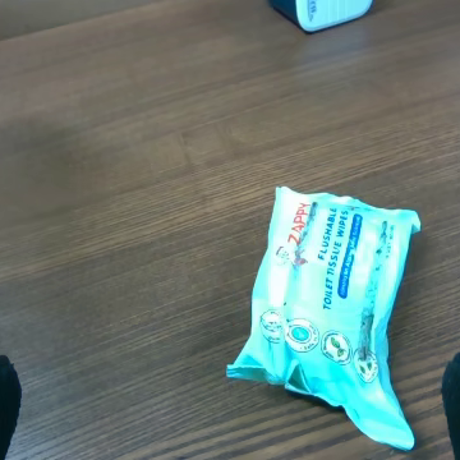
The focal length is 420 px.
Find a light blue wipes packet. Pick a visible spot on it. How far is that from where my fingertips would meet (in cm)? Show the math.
Where the fingertips would meet: at (230, 377), depth ~ 9.5 cm
Light blue wipes packet: at (330, 272), depth ~ 19.1 cm
Ahead = object depth - fingertip depth = 19.1 - 9.5 = 9.6 cm
Right of the fingertips ~ 4.5 cm
Down from the fingertips ~ -1.5 cm
Distance = sqrt(ahead**2 + right**2 + down**2) = sqrt(9.6**2 + 4.5**2 + (-1.5)**2) = 10.7 cm
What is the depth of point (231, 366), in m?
0.190
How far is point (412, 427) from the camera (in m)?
0.178
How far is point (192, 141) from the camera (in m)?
0.323
